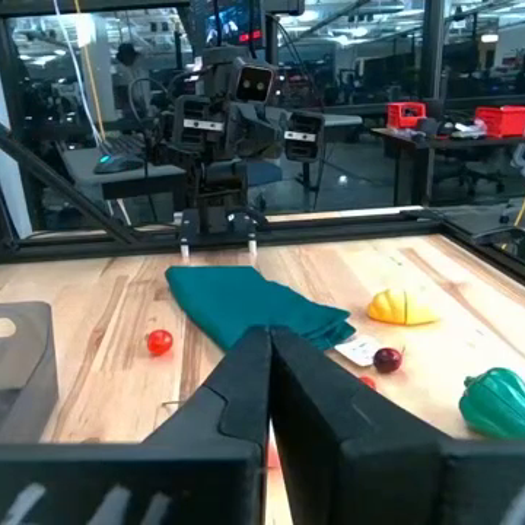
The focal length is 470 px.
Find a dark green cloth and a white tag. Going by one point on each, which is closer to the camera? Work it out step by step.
Dark green cloth: pixel (229, 299), depth ≈ 55.9 cm
White tag: pixel (359, 349), depth ≈ 44.9 cm
Depths: 44.9 < 55.9
Closer to the camera: white tag
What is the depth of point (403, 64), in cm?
368.7
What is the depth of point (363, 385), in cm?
7.4
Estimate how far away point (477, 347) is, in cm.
45.0
